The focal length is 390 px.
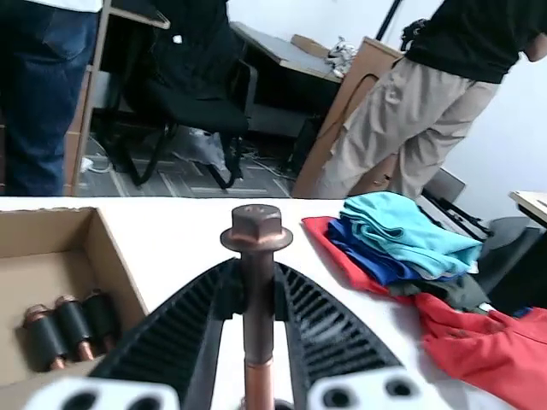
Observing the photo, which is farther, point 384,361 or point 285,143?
point 285,143

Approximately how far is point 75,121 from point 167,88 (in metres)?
0.715

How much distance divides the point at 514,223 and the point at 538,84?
0.815m

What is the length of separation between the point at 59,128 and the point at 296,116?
208.6 centimetres

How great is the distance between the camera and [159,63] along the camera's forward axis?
1.710 meters

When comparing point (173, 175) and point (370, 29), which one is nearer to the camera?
point (173, 175)

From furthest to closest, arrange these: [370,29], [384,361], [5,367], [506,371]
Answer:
[370,29]
[506,371]
[5,367]
[384,361]

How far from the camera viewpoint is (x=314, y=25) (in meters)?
2.487

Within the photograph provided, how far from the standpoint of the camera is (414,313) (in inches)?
19.62

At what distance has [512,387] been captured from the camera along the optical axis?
35.3cm

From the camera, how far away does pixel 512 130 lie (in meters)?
2.293

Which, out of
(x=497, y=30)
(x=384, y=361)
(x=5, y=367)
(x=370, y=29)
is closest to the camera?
(x=384, y=361)

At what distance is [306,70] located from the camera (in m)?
2.037

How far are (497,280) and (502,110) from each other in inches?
50.00

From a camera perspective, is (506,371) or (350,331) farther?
(506,371)

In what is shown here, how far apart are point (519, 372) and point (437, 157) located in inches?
51.55

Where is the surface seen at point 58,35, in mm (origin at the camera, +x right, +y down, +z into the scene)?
(-389, -306, 698)

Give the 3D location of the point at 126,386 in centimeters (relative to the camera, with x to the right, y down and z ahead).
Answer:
(-2.7, 3.4, 7.2)

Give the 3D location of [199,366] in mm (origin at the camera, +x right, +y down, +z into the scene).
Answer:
(-17, 36, 87)

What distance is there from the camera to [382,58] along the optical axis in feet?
5.922

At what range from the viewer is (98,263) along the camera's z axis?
350 millimetres

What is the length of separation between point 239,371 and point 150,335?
263 millimetres

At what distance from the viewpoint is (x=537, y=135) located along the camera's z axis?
7.206ft
